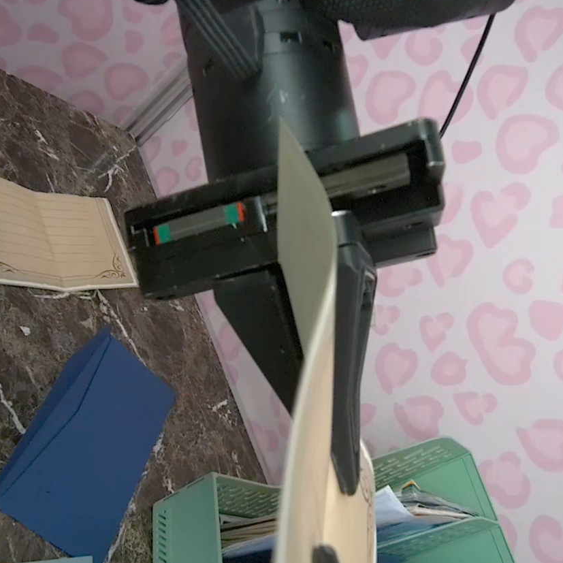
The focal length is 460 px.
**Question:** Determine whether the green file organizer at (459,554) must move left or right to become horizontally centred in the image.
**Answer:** left

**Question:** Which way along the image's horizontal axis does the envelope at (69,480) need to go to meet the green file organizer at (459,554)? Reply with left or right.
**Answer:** right

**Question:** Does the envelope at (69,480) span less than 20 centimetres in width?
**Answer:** yes

